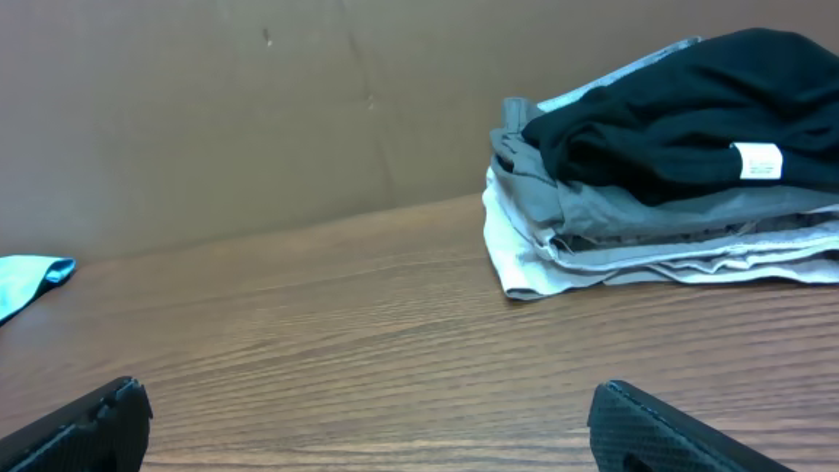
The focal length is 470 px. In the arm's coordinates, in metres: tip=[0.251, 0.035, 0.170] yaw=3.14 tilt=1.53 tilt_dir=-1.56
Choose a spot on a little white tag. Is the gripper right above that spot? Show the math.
Little white tag: pixel (762, 160)
Going straight down, the gripper lands: below the image
Gap right in the image ≈ 0.272 m
Gap up in the image ≈ 0.265 m
Image right, in the arm's axes = (cos(yaw), sin(yaw)) = (cos(3.14), sin(3.14)) = (-1.000, 0.002)
Image up, in the arm's axes = (-sin(yaw), cos(yaw)) = (-0.002, -1.000)
Move = gap right × image right + gap up × image up = 0.272 × (-1.000, 0.002) + 0.265 × (-0.002, -1.000) = (-0.273, -0.264) m
Goal = tip + move = (0.251, 0.035) + (-0.273, -0.264) = (-0.022, -0.229) m
Length of the move = √((-0.273)² + (-0.264)²) = 0.380 m
Lined up (within 0.02 m)? 0.380 ≥ 0.02, so no
